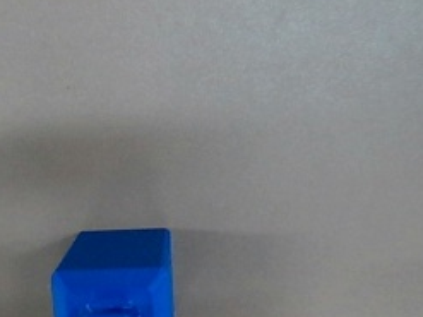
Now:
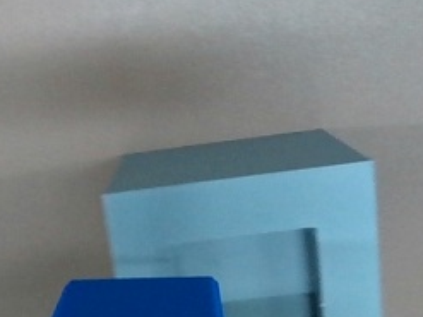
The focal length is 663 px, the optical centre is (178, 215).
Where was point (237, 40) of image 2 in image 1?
out of view
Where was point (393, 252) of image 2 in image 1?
out of view
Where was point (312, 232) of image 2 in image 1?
out of view
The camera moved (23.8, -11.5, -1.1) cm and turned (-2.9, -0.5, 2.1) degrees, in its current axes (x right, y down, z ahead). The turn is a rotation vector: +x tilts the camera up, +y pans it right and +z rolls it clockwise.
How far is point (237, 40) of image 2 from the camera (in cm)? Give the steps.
Match in image 1: out of view, so can't triangulate
Depth by eye: about 28.1 cm
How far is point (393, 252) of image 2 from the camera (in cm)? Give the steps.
Match in image 1: out of view, so can't triangulate
Depth by eye: about 30.6 cm
